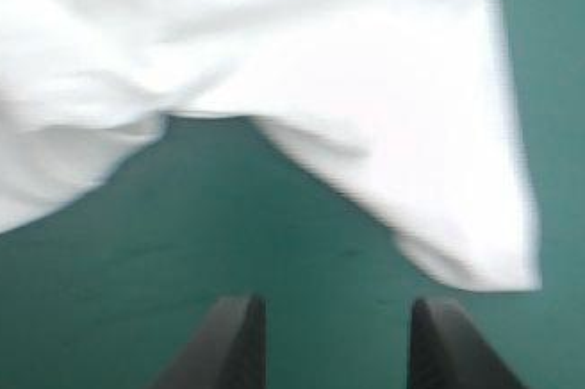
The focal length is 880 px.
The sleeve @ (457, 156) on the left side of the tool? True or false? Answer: False.
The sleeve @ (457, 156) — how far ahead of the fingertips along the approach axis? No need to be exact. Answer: 142 millimetres.
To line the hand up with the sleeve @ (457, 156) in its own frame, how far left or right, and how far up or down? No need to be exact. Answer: Right 37 millimetres and down 28 millimetres.
